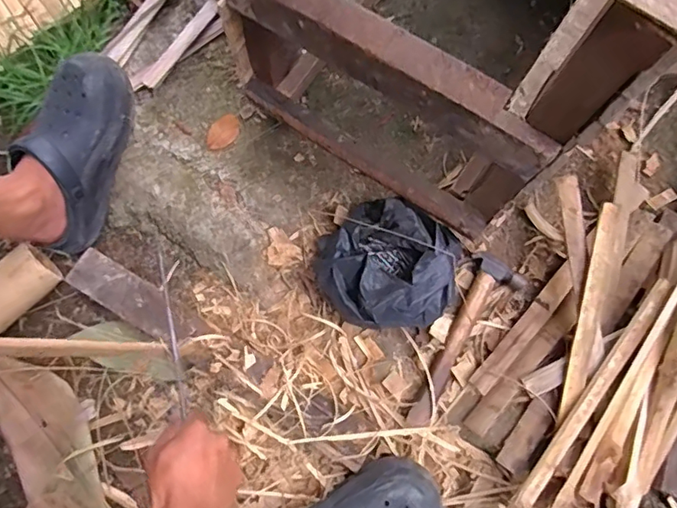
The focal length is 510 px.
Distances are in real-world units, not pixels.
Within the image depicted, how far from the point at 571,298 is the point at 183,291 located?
533mm

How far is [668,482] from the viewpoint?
2.038 feet

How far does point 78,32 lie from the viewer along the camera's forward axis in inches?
31.15

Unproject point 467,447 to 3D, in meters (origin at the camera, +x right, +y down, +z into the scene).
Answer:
(0.170, 0.255, 0.675)

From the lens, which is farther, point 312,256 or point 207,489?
point 312,256

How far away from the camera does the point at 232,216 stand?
2.373ft

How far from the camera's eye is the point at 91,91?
653 mm

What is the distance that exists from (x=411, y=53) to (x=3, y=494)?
29.12 inches

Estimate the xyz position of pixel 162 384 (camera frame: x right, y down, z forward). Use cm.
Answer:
(-24.2, 17.9, 70.5)

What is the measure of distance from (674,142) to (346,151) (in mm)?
499

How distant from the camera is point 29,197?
2.043 ft

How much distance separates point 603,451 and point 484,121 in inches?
16.51

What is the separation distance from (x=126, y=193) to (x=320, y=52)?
376 mm

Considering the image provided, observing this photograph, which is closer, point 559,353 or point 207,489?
point 207,489

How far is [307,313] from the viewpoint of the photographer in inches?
26.92

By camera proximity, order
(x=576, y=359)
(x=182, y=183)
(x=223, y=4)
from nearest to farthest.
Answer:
(x=223, y=4)
(x=576, y=359)
(x=182, y=183)

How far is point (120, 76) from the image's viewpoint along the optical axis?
2.163ft

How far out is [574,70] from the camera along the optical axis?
14.55 inches

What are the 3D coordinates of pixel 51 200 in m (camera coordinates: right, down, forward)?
(-0.371, -0.069, 0.663)

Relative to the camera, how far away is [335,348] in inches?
26.35

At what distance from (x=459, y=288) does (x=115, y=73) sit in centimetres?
52.9

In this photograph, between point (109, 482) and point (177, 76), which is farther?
point (177, 76)

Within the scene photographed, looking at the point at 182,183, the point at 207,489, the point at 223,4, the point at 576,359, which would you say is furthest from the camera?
the point at 182,183
